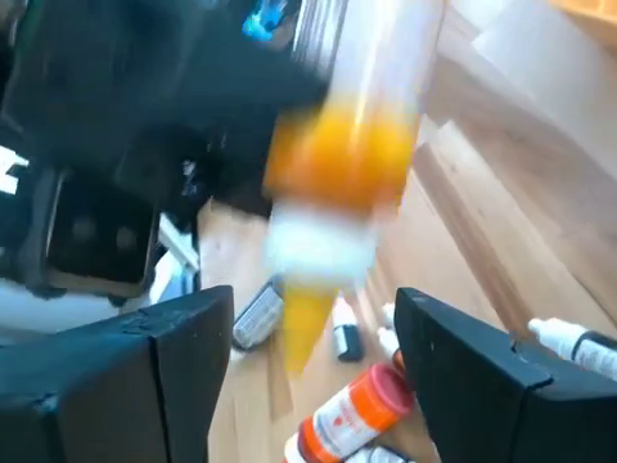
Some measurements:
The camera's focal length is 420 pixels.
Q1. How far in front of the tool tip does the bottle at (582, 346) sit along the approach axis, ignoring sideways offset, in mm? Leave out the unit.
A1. 60

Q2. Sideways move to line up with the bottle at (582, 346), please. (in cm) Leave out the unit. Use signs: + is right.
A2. +12.6

